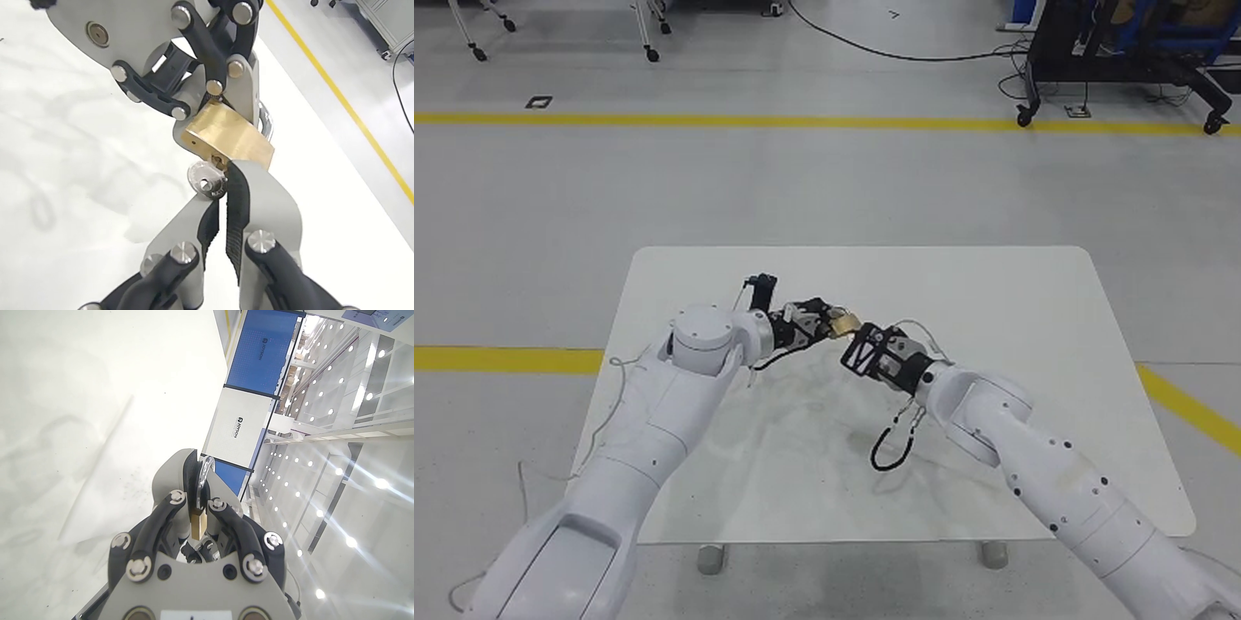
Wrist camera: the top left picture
What's the distance from my viewpoint to the small silver key at [205, 179]? Tell me briefly.
Answer: Maybe 4.5 inches.
Looking at the small silver key at [205, 179], how wide is it? Tell me briefly.
Answer: roughly 0.7 inches
